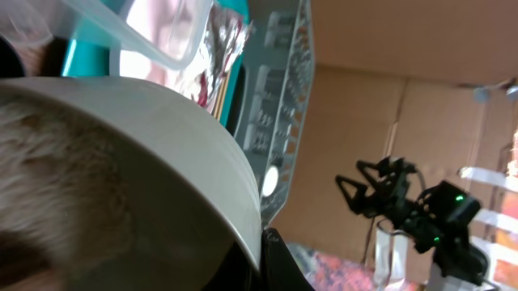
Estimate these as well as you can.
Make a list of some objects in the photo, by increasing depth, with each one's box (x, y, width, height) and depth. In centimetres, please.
- silver foil wrapper: [165, 4, 86, 108], 28.7 cm
- gray plastic crate: [235, 0, 80, 227], 45.7 cm
- colorful patterned cloth: [287, 243, 131, 48], 106.6 cm

